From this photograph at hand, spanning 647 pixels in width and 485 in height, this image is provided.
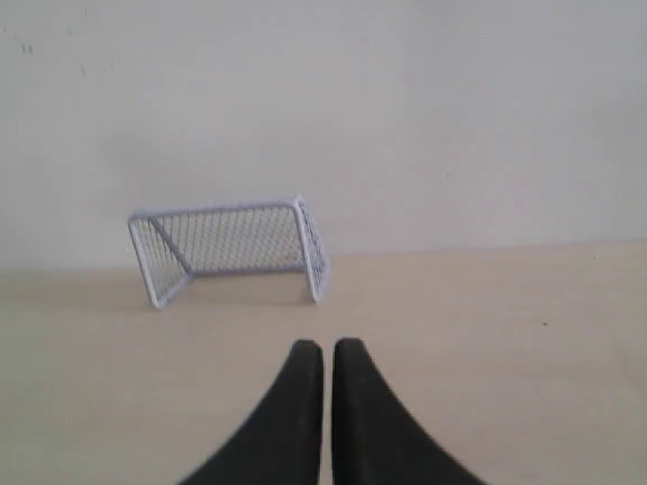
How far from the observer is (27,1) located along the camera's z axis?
69.4cm

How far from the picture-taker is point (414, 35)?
611 millimetres

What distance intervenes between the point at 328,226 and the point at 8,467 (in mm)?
430

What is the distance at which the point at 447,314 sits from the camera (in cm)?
57.0

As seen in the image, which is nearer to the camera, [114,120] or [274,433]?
[274,433]

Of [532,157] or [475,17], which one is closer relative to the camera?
[475,17]

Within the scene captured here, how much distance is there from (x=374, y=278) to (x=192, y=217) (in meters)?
0.25

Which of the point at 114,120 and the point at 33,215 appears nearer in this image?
the point at 114,120

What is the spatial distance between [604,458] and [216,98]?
555 millimetres

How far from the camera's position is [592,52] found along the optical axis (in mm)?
582

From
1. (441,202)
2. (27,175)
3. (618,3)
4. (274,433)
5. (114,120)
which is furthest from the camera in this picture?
(27,175)

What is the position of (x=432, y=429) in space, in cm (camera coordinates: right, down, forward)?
(8.2, 14.0, 42.2)

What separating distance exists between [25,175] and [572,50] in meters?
0.73

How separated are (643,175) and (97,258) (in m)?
0.73

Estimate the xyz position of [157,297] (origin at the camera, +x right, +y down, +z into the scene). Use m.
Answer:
(-0.207, 0.069, 0.703)

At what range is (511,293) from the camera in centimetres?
59.0

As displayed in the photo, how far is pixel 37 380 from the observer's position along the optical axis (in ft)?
1.89

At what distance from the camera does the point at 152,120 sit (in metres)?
0.73

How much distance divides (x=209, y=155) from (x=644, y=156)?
0.52 meters

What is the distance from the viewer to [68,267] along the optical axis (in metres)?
0.86

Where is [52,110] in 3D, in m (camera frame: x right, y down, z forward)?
(-0.361, -0.177, 0.751)

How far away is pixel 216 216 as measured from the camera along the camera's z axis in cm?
72.9

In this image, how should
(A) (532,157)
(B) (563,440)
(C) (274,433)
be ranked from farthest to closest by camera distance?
(A) (532,157), (B) (563,440), (C) (274,433)
